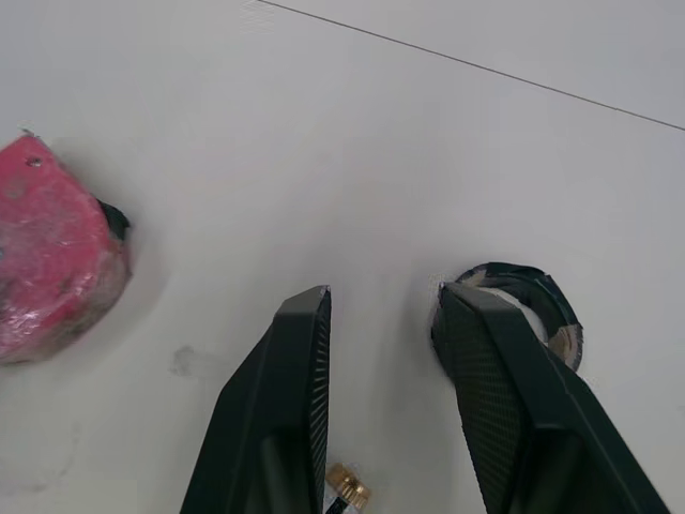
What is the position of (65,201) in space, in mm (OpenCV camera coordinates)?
(-90, -18, 135)

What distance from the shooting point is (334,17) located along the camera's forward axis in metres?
0.203

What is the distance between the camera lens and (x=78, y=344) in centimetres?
13.3

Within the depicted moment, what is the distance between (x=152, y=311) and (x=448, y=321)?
3.75 inches

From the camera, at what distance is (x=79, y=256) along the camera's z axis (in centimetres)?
12.8

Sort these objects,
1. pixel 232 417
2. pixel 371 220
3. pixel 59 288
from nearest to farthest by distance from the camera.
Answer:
pixel 232 417 < pixel 59 288 < pixel 371 220

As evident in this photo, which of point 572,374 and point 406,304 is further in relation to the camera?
point 406,304

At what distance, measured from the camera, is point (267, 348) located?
0.070 meters

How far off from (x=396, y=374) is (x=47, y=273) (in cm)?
11.1

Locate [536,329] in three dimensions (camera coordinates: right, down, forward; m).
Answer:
(0.061, 0.023, 0.131)

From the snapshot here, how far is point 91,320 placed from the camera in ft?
0.435

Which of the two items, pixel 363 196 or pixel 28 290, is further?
pixel 363 196

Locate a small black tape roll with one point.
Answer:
[529, 305]

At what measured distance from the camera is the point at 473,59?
0.199 metres

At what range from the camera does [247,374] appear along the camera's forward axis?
0.221 feet

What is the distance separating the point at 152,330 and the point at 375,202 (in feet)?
0.288

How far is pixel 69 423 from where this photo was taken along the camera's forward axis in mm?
123

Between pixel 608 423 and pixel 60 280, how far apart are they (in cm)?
14.2
